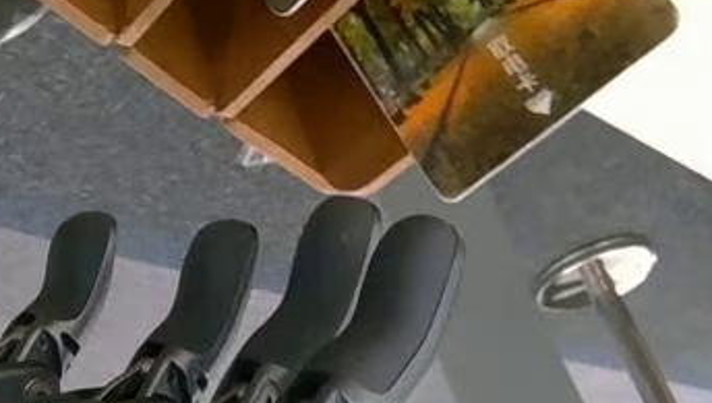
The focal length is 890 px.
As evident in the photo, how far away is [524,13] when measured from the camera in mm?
168

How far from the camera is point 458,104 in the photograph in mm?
174

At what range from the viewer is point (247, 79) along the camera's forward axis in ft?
0.592

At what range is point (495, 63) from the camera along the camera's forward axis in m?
0.170

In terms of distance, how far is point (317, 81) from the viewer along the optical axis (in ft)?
0.672

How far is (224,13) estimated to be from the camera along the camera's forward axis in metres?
0.190

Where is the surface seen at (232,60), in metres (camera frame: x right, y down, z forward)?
(-0.026, -0.029, 0.185)

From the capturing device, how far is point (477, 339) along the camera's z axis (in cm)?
123.6

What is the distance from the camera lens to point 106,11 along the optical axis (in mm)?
173

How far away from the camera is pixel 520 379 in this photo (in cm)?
122.2
